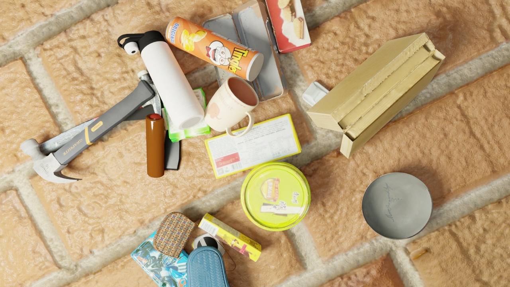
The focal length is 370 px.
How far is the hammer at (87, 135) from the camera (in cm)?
80.3
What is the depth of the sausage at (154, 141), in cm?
80.6
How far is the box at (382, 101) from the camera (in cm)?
74.7
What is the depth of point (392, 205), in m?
0.779
